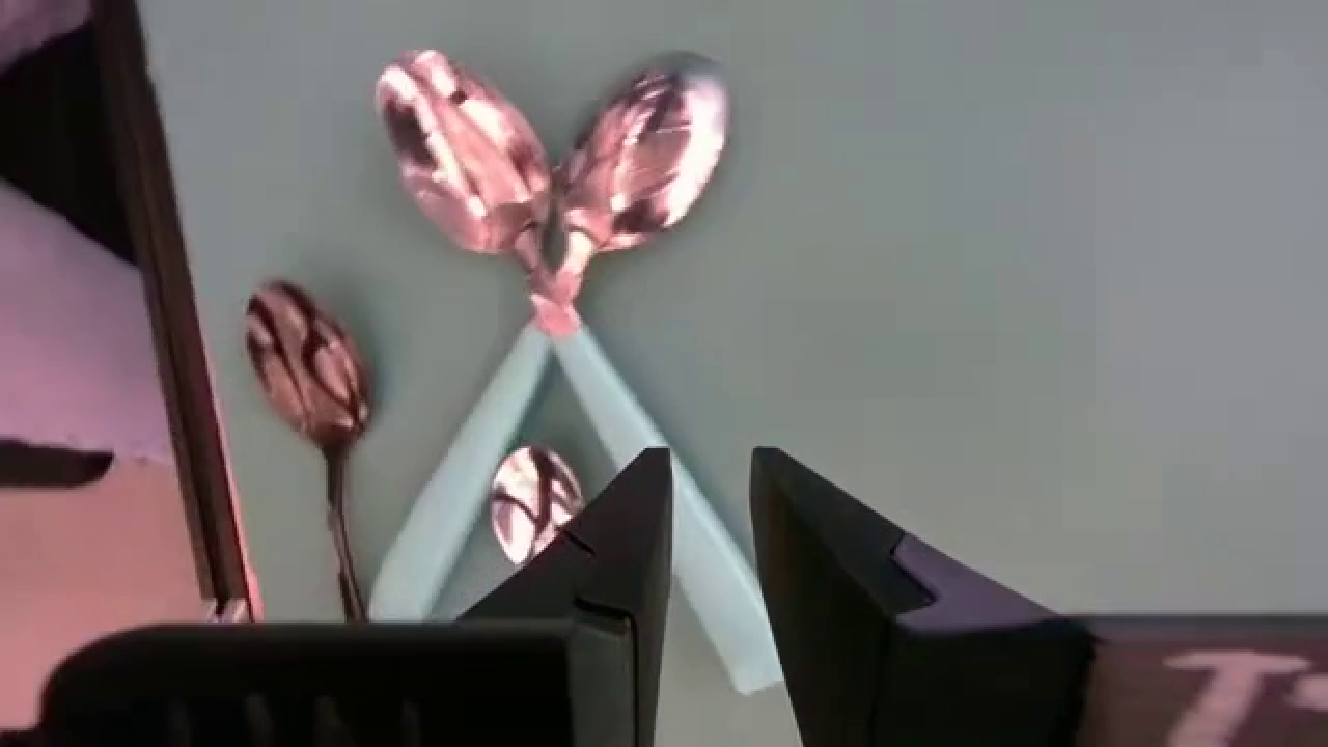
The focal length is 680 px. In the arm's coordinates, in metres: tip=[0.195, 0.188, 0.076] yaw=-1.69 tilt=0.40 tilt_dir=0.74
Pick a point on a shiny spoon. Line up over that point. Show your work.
Shiny spoon: pixel (536, 499)
Spot straight below the gripper: (786, 412)
Offset right in the image ≈ -0.068 m
Offset up in the image ≈ -0.026 m
Image right, in the arm's axes = (cos(yaw), sin(yaw)) = (cos(-1.69), sin(-1.69)) = (-0.119, -0.993)
Image up, in the arm's axes = (-sin(yaw), cos(yaw)) = (0.993, -0.119)
Move = offset right × image right + offset up × image up = -0.068 × (-0.119, -0.993) + (-0.026) × (0.993, -0.119) = (-0.018, 0.071) m
New position = tip + move = (0.195, 0.188) + (-0.018, 0.071) = (0.177, 0.259) m
Distance to move = √((-0.018)² + 0.071²) = 0.073 m
Already lined up (within 0.02 m)? 0.073 ≥ 0.02, so no
